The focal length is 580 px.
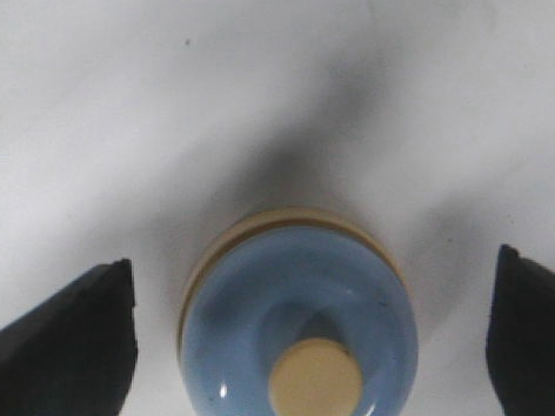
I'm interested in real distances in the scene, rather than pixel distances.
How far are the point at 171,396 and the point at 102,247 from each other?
41mm

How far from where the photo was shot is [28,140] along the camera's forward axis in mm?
135

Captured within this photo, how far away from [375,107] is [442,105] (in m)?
0.017

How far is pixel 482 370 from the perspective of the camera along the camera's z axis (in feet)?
0.499

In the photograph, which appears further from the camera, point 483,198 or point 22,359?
point 483,198

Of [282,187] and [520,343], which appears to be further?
[282,187]

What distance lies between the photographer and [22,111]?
133 mm

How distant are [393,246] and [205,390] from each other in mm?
56

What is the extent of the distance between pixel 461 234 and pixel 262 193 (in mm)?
51

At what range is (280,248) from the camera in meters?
0.122

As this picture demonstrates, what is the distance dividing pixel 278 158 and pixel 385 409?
0.060 m

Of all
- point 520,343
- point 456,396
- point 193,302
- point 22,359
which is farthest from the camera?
point 456,396

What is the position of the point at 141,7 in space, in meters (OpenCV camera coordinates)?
(-0.030, -0.045, 0.130)

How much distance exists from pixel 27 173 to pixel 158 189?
2.9 centimetres

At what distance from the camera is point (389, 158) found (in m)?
0.140

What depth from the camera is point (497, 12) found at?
13.7cm

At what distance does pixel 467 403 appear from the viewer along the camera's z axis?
15.3 centimetres

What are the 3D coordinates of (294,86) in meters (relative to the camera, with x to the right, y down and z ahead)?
(0.004, -0.029, 0.136)

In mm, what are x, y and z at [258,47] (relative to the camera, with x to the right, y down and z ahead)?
(-5, -37, 134)

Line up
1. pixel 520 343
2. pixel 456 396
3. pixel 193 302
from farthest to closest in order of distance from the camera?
pixel 456 396 → pixel 193 302 → pixel 520 343

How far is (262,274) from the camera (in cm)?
11.9

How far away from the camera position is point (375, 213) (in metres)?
0.142

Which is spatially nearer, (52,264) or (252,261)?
(252,261)
